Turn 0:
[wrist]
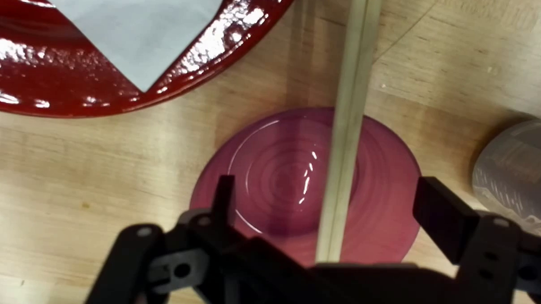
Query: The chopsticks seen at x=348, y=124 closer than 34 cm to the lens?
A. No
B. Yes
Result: B
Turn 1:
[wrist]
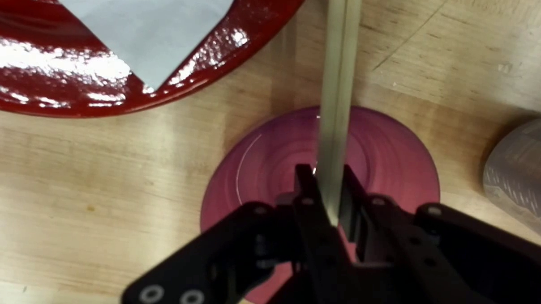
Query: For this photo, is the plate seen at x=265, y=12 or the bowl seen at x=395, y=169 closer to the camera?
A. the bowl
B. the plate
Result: B
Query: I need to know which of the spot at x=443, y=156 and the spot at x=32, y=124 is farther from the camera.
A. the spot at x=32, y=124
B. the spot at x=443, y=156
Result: B
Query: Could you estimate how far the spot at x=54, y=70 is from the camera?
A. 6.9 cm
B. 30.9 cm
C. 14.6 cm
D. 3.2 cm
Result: C
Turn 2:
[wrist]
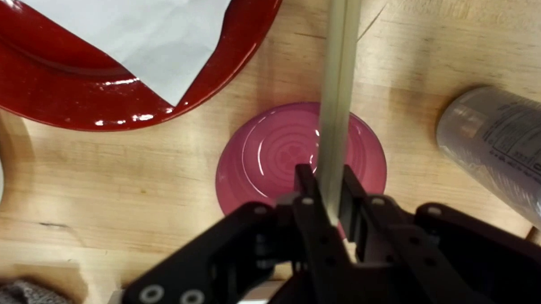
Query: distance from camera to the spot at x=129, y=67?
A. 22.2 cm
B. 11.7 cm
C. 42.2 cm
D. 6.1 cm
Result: A
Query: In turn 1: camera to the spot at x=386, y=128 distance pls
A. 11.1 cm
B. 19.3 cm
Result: B
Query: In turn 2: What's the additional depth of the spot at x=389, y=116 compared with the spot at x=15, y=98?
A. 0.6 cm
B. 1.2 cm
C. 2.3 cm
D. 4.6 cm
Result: D
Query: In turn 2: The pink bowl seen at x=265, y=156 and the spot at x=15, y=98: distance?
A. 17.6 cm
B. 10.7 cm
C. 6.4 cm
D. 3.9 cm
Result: A
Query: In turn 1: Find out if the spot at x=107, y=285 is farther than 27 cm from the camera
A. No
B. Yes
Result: A
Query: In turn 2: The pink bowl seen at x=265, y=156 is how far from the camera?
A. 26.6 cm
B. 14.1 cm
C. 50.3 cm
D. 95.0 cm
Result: A
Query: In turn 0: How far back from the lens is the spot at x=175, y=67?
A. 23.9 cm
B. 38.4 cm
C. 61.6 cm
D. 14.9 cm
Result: D
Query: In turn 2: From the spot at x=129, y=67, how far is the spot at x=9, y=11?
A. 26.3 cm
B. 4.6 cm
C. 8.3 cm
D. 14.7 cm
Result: C
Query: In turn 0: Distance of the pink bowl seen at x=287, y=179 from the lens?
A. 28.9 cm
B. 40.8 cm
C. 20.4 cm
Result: C
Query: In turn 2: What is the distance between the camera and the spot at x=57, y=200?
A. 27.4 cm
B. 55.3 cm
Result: A
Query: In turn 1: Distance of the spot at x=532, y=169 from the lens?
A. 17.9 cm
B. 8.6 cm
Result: A
